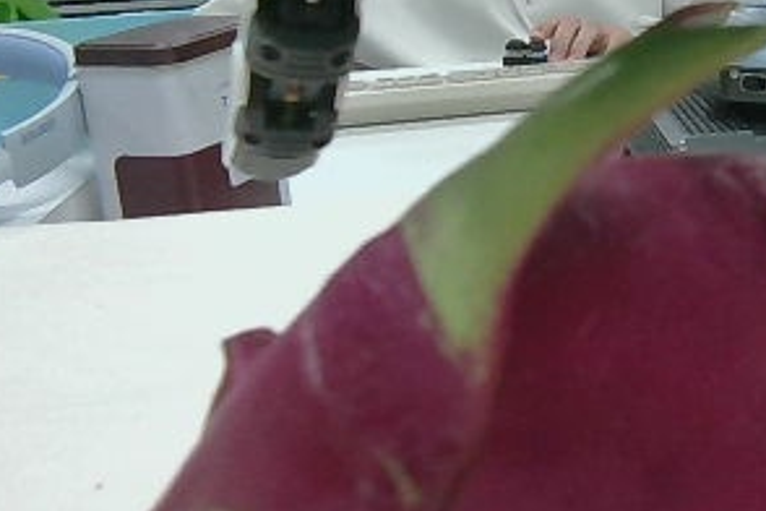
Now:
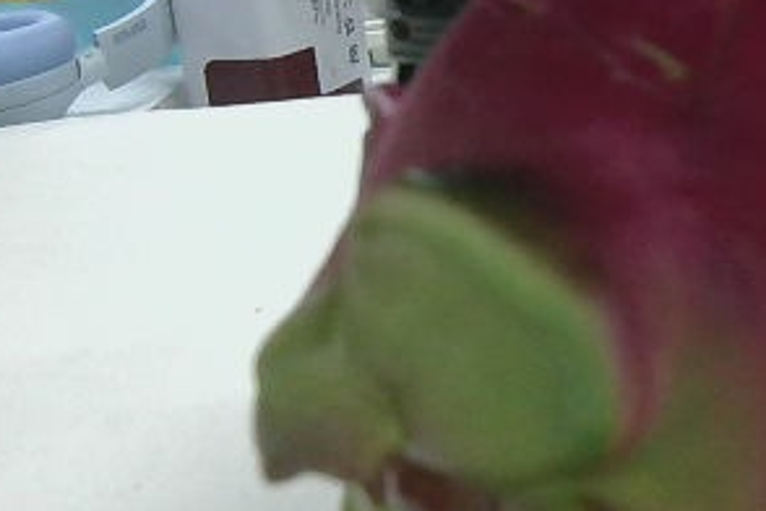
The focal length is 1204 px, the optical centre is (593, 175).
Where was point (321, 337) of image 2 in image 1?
moved
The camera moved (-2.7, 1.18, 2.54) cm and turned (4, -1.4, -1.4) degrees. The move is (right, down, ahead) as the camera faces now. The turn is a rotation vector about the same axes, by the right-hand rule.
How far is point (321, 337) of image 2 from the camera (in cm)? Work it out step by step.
Same point in image 1: it moved, so can't triangulate
Estimated depth ~ 11.2 cm
